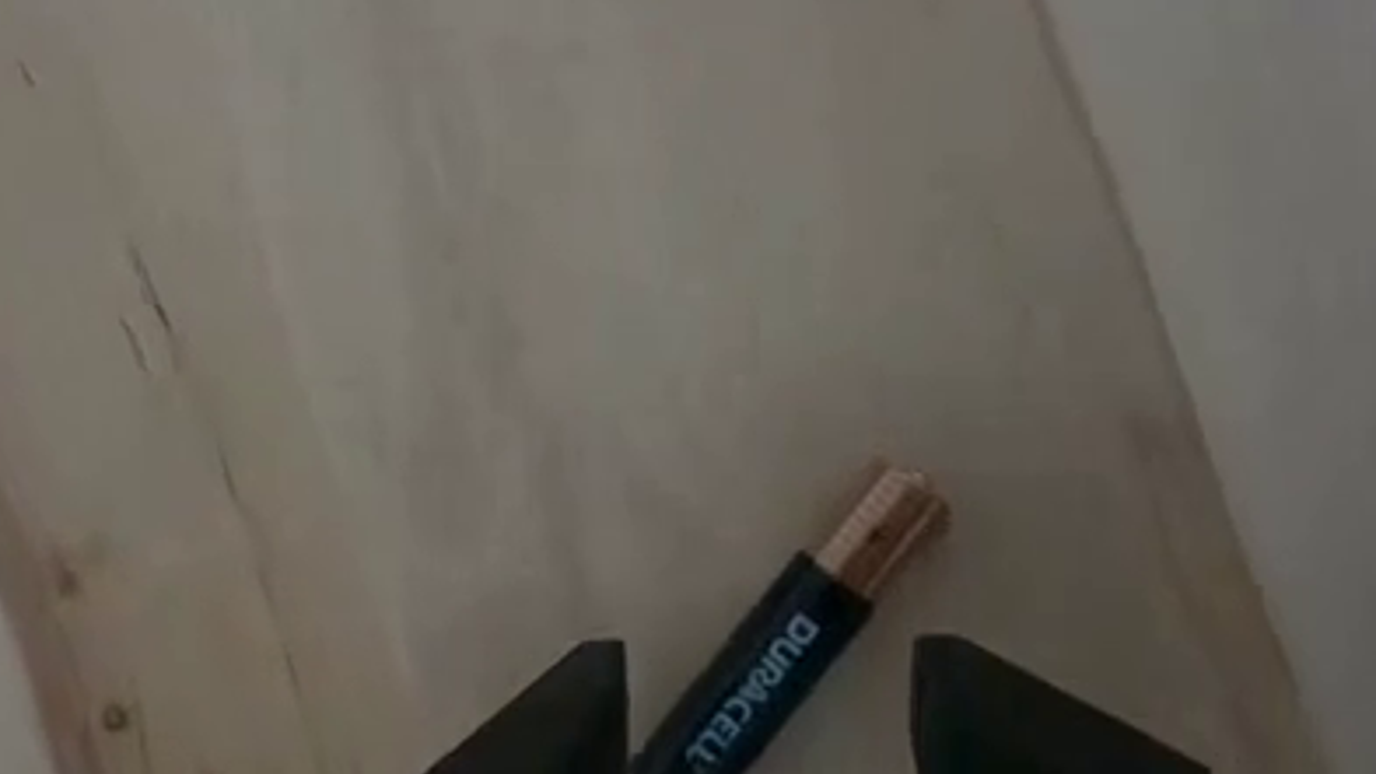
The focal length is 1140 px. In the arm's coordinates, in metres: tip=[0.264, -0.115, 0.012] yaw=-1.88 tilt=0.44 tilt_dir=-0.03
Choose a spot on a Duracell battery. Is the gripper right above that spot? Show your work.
Duracell battery: pixel (803, 621)
Going straight down, the gripper lands at: (760, 684)
Error right in the picture: about 0.004 m
Error up in the picture: about 0.007 m
Picture right, in the arm's axes = (cos(yaw), sin(yaw)) = (cos(-1.88), sin(-1.88)) = (-0.304, -0.953)
Picture up, in the arm's axes = (-sin(yaw), cos(yaw)) = (0.953, -0.304)
Move = error right * picture right + error up * picture up = 0.004 * (-0.304, -0.953) + 0.007 * (0.953, -0.304) = (0.005, -0.006) m
Target = tip + move = (0.264, -0.115) + (0.005, -0.006) = (0.269, -0.121) m
Distance to move = sqrt(0.005^2 + (-0.006)^2) = 0.008 m
Lined up (within 0.02 m)? 0.008 < 0.02, so yes
